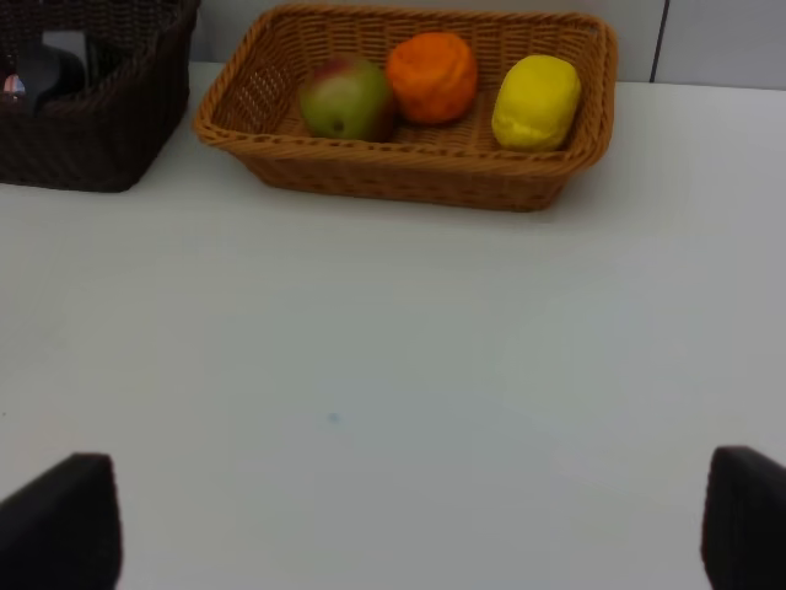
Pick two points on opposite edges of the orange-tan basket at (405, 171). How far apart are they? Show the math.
Actual span ≈ 29.8 cm
Edges: (204, 98), (613, 115)
Span in pixels = √((613 − 204)² + (115 − 98)²) = 409 px
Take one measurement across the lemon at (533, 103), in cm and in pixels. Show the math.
Actual span ≈ 5.7 cm
Edges: (499, 93), (574, 115)
Span in pixels = √((574 − 499)² + (115 − 93)²) = 78 px
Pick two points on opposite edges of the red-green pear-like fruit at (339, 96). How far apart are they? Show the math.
Actual span ≈ 7.3 cm
Edges: (298, 94), (393, 100)
Span in pixels = √((393 − 298)² + (100 − 94)²) = 95 px
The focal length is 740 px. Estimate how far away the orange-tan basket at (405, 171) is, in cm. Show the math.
Distance from the camera = focal length × actual span ÷ span in pixels = 740 × 29.8 ÷ 409 = 53.9 cm
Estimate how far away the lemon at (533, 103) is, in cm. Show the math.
Distance from the camera = focal length × actual span ÷ span in pixels = 740 × 5.7 ÷ 78 = 54.1 cm
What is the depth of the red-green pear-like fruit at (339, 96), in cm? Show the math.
Distance from the camera = focal length × actual span ÷ span in pixels = 740 × 7.3 ÷ 95 = 56.9 cm
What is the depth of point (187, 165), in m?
0.626
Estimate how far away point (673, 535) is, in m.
0.377
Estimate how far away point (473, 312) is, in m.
0.489
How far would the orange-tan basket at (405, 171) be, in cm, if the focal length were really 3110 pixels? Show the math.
Distance from the camera = focal length × actual span ÷ span in pixels = 3110 × 29.8 ÷ 409 = 226.6 cm
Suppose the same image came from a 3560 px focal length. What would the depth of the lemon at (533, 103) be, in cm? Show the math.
Distance from the camera = focal length × actual span ÷ span in pixels = 3560 × 5.7 ÷ 78 = 260.2 cm
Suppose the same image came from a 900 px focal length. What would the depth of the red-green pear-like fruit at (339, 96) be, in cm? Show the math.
Distance from the camera = focal length × actual span ÷ span in pixels = 900 × 7.3 ÷ 95 = 69.2 cm
